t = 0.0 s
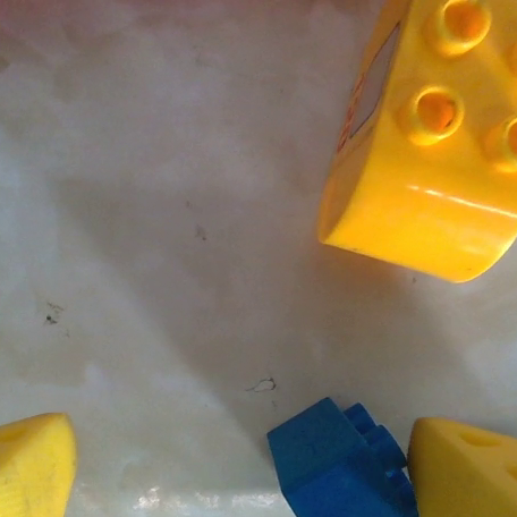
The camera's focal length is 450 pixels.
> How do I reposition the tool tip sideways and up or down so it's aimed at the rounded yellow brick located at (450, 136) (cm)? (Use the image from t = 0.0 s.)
4 centimetres to the right / 6 centimetres up
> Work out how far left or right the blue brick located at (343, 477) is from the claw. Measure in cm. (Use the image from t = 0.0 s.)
2 centimetres to the right
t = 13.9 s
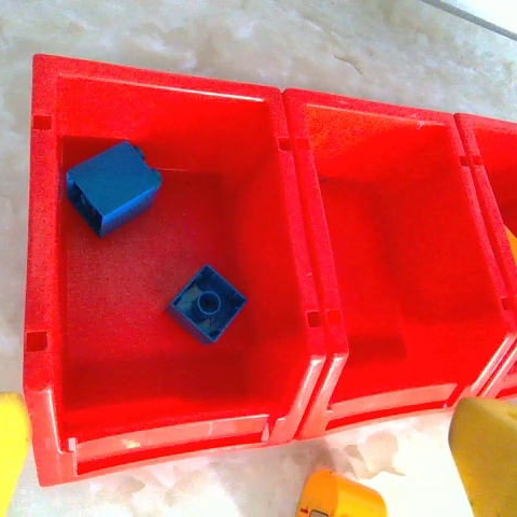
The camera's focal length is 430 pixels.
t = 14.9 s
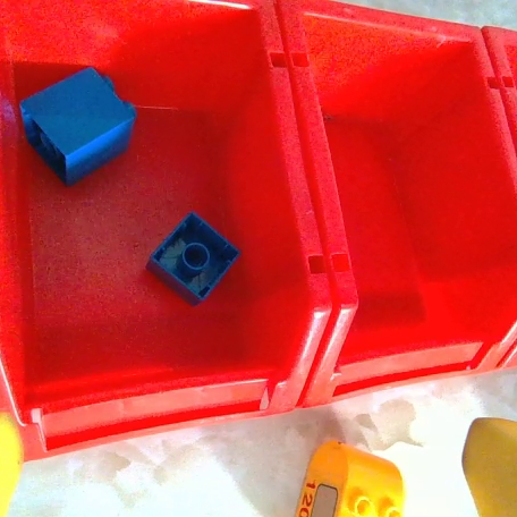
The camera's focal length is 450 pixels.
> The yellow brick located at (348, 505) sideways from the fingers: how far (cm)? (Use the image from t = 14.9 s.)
5 centimetres to the right
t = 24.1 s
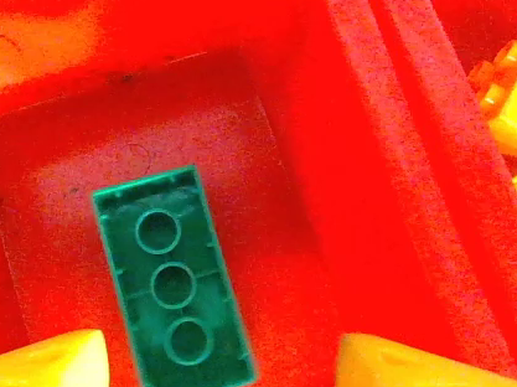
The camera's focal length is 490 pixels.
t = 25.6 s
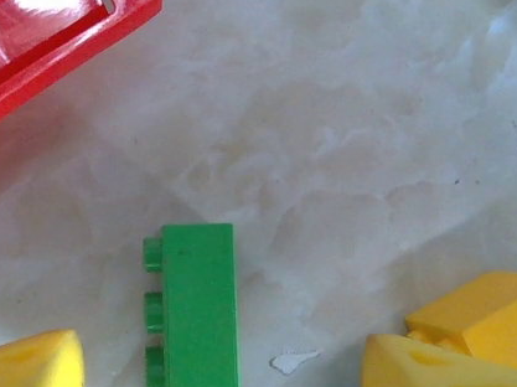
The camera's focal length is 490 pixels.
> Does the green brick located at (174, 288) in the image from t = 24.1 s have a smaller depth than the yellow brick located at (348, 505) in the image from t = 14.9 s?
Yep
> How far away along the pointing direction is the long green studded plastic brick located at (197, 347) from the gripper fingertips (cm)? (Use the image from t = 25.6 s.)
About 2 centimetres
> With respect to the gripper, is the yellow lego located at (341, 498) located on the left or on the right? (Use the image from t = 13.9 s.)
Right
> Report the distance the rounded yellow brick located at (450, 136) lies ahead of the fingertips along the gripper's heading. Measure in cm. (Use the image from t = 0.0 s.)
About 1 centimetre
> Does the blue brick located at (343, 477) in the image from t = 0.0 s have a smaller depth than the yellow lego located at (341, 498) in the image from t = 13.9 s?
Yep
